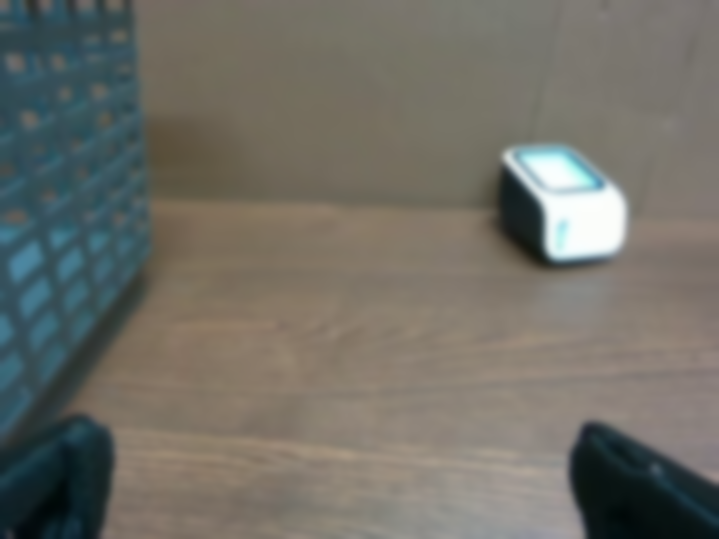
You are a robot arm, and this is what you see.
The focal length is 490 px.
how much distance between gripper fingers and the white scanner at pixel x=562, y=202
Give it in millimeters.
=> 433
